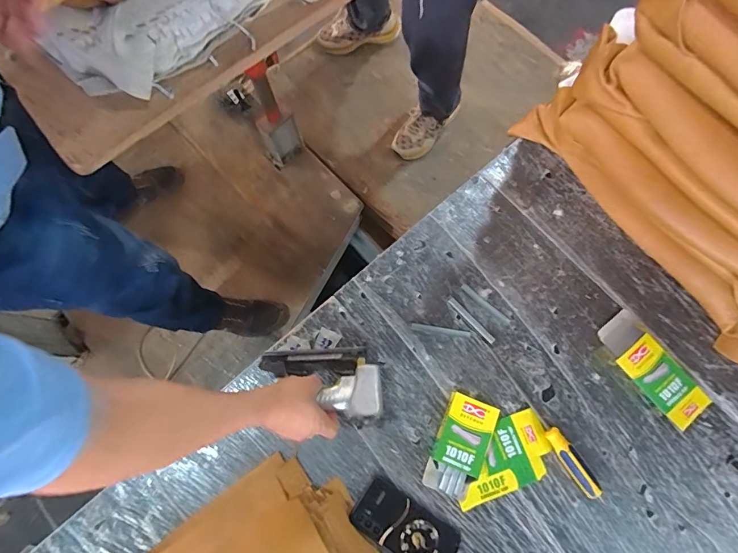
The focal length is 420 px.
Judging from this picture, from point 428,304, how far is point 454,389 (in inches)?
5.93

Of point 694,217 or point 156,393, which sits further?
point 694,217

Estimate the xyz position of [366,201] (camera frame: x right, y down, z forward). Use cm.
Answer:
(-0.7, -24.3, 136.4)

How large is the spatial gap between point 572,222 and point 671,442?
39.3 cm

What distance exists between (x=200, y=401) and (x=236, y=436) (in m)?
0.267

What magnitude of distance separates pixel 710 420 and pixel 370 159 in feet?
3.673

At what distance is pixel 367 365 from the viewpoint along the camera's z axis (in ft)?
2.190

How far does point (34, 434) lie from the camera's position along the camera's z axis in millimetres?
273

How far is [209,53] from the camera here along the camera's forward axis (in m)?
0.496

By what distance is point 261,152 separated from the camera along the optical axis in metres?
1.320

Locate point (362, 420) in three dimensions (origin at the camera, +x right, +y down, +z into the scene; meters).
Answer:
(-0.010, 0.218, 0.628)

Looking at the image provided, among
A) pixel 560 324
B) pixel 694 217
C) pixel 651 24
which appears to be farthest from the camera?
pixel 560 324

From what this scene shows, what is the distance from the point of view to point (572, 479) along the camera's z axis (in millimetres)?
647

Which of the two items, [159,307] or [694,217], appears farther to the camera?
[159,307]

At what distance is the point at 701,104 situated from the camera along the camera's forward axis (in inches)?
19.78

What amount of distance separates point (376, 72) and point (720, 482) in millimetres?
1454

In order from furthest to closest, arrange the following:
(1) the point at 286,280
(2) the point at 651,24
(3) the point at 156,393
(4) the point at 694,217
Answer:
(1) the point at 286,280 > (4) the point at 694,217 > (2) the point at 651,24 > (3) the point at 156,393

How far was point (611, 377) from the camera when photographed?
2.250 feet

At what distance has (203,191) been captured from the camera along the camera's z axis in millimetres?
1312

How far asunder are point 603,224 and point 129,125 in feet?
2.471

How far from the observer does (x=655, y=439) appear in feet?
2.176

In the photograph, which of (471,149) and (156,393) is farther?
(471,149)

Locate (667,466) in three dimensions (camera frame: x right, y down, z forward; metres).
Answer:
(0.475, 0.302, 0.653)
